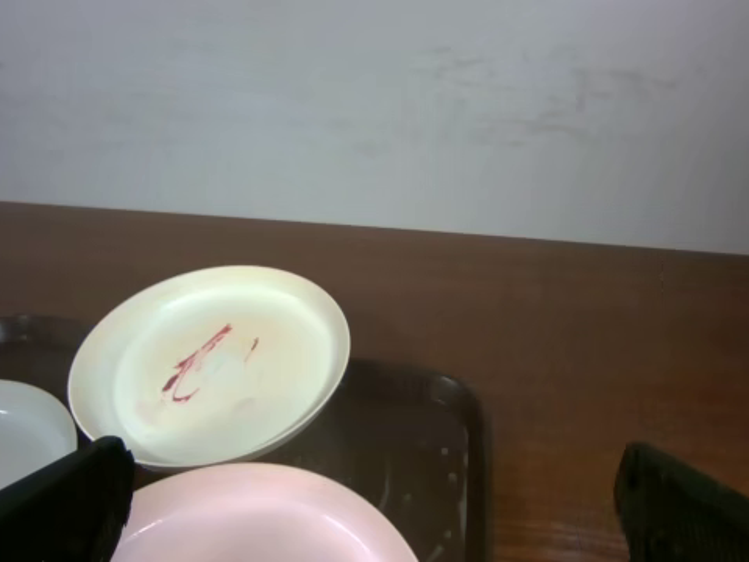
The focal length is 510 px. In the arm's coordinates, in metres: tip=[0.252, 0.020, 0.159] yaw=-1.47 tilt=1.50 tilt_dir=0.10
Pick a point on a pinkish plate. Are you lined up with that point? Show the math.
Pinkish plate: pixel (267, 515)
Where the gripper would land if lowered vertically: below the picture
Offset right in the picture ≈ -0.051 m
Offset up in the picture ≈ 0.105 m
Picture right, in the arm's axes = (cos(yaw), sin(yaw)) = (cos(-1.47), sin(-1.47)) = (0.101, -0.995)
Picture up, in the arm's axes = (-sin(yaw), cos(yaw)) = (0.995, 0.101)
Move = offset right * picture right + offset up * picture up = -0.051 * (0.101, -0.995) + 0.105 * (0.995, 0.101) = (0.099, 0.061) m
Target = tip + move = (0.252, 0.020) + (0.099, 0.061) = (0.351, 0.081) m
Distance to move = sqrt(0.099^2 + 0.061^2) = 0.116 m
Lined up (within 0.02 m)? 0.116 >= 0.02, so no
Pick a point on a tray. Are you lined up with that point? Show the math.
Tray: pixel (422, 437)
Where the gripper would land if lowered vertically: below the picture
Offset right in the picture ≈ 0.036 m
Offset up in the picture ≈ 0.172 m
Picture right, in the arm's axes = (cos(yaw), sin(yaw)) = (cos(-1.47), sin(-1.47)) = (0.101, -0.995)
Picture up, in the arm's axes = (-sin(yaw), cos(yaw)) = (0.995, 0.101)
Move = offset right * picture right + offset up * picture up = 0.036 * (0.101, -0.995) + 0.172 * (0.995, 0.101) = (0.175, -0.018) m
Target = tip + move = (0.252, 0.020) + (0.175, -0.018) = (0.427, 0.002) m
Distance to move = sqrt(0.175^2 + (-0.018)^2) = 0.176 m
Lined up (within 0.02 m)? 0.176 >= 0.02, so no
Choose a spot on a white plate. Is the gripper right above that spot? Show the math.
White plate: pixel (209, 362)
Where the gripper would land if lowered vertically: below the picture
Offset right in the picture ≈ -0.115 m
Offset up in the picture ≈ 0.225 m
Picture right, in the arm's axes = (cos(yaw), sin(yaw)) = (cos(-1.47), sin(-1.47)) = (0.101, -0.995)
Picture up, in the arm's axes = (-sin(yaw), cos(yaw)) = (0.995, 0.101)
Move = offset right * picture right + offset up * picture up = -0.115 * (0.101, -0.995) + 0.225 * (0.995, 0.101) = (0.212, 0.137) m
Target = tip + move = (0.252, 0.020) + (0.212, 0.137) = (0.464, 0.157) m
Distance to move = sqrt(0.212^2 + 0.137^2) = 0.252 m
Lined up (within 0.02 m)? 0.252 >= 0.02, so no
